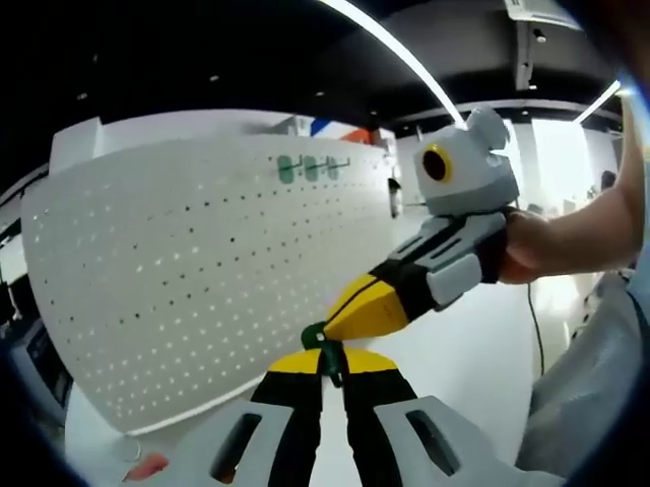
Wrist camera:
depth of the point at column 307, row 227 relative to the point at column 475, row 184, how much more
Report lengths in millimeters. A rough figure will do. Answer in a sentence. Seen from the camera, the point at column 307, row 227 lies further off than the point at column 475, row 184 by about 239 millimeters.
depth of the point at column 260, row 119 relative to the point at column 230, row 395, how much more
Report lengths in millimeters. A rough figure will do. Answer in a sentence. Seen from the camera, the point at column 260, row 119 lies further off than the point at column 230, row 395 by about 2374 millimeters.
